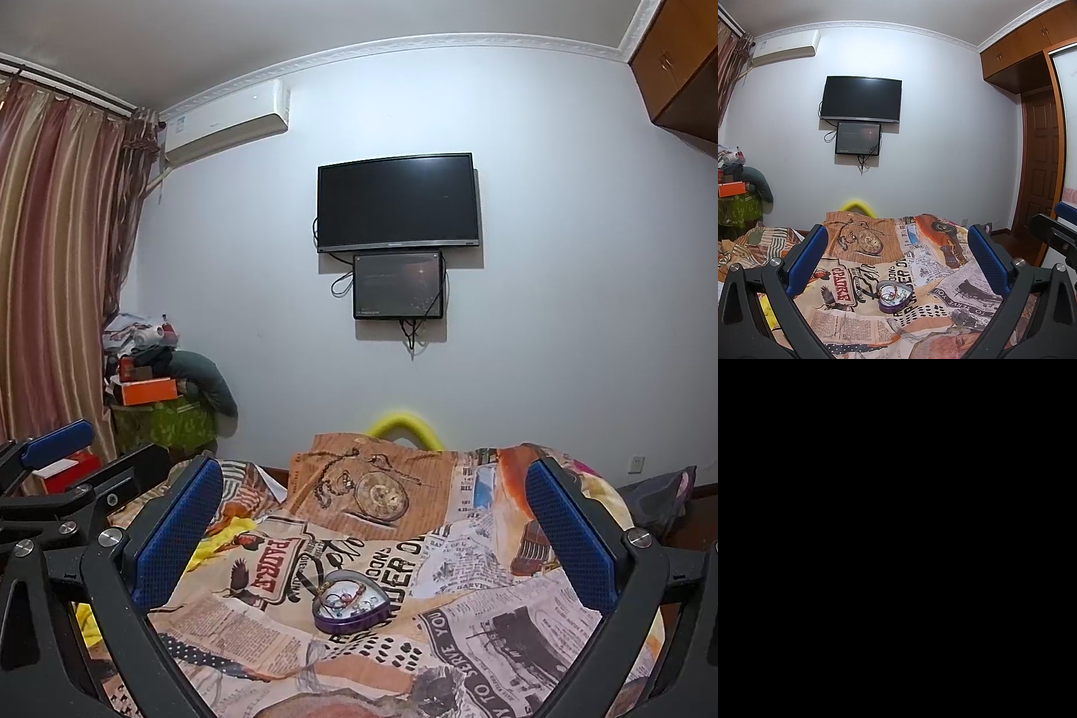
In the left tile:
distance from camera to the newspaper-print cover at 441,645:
30 cm
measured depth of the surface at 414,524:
73 cm
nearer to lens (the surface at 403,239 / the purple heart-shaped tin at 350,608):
the purple heart-shaped tin at 350,608
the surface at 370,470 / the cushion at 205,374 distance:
119 cm
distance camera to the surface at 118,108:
147 cm
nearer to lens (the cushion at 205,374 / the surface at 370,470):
the surface at 370,470
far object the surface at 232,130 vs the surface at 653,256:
the surface at 232,130
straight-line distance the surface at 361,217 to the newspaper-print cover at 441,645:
156 cm
